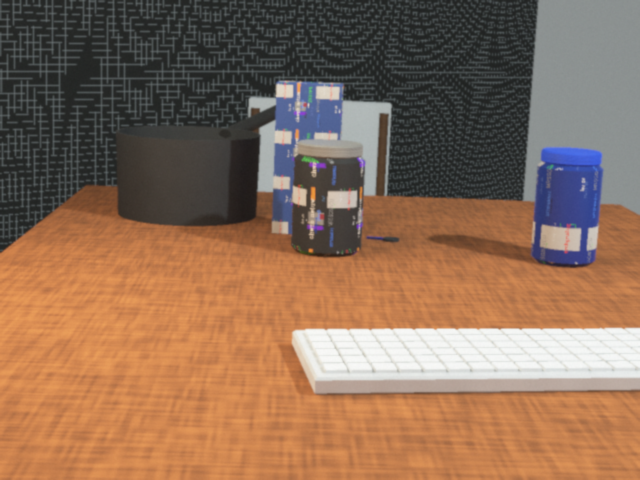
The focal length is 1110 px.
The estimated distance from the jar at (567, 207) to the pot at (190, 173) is forty-nine centimetres.
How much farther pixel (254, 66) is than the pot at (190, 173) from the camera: three hundred fifty-four centimetres.
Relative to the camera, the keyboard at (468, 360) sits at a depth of eighty-six centimetres.
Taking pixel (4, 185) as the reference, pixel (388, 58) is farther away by one hundred thirty-six centimetres.
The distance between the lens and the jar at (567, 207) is one hundred twenty-nine centimetres.
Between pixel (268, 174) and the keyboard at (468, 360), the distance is two hundred forty-eight centimetres.
